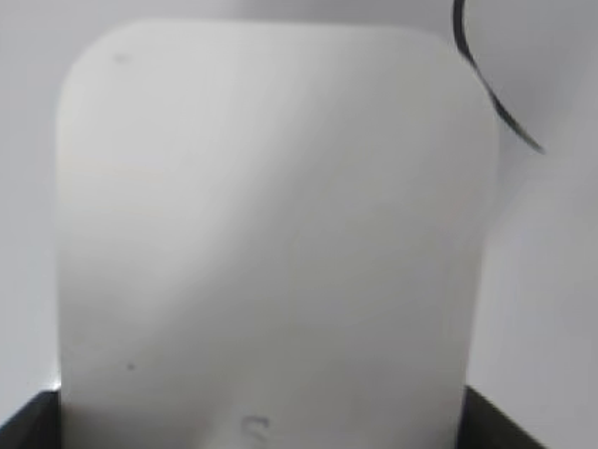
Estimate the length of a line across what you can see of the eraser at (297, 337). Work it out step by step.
Physical size ≈ 5.9 cm
Opposite edges: (60, 337), (469, 337)
Size in the image = 469 - 60 = 409 px
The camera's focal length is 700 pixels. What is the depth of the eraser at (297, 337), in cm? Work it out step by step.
Distance = focal length * physical size / size in the image = 700 * 5.9 / 409 = 10.1 cm
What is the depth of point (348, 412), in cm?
10.2
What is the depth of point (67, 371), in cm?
10.3
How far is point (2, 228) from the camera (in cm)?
22.9
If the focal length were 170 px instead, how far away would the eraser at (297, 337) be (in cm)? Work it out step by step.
Distance = focal length * physical size / size in the image = 170 * 5.9 / 409 = 2.5 cm
